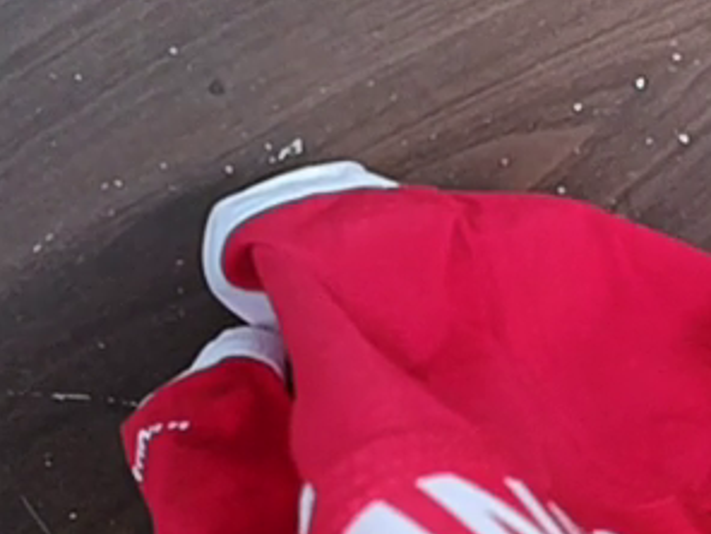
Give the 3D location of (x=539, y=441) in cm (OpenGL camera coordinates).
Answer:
(5.0, -4.7, -21.2)

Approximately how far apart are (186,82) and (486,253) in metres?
0.124

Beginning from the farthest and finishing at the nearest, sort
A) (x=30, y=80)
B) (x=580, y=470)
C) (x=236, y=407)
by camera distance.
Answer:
(x=30, y=80) → (x=580, y=470) → (x=236, y=407)

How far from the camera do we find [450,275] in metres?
0.217

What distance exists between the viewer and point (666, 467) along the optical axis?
211 mm

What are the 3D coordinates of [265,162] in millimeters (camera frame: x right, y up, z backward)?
(-30, 34, -264)

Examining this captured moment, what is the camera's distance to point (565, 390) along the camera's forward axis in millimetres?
220

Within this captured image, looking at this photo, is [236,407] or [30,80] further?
[30,80]

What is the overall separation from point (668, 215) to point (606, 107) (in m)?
0.045

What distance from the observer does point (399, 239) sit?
21.2 cm

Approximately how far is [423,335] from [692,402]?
0.275 ft

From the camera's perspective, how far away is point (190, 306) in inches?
9.76

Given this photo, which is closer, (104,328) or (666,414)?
(666,414)

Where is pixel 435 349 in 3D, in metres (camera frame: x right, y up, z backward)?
(0.021, -0.022, -0.212)

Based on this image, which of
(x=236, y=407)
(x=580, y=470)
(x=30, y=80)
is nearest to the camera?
(x=236, y=407)

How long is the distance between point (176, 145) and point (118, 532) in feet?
0.412

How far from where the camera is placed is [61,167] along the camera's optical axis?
0.263 m

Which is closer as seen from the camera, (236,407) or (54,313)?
(236,407)

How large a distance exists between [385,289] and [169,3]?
149mm

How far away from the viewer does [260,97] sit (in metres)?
0.271

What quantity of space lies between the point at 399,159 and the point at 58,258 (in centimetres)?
11.6

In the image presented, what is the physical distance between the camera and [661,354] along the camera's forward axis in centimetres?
22.5

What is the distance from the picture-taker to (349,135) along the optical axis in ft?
0.877
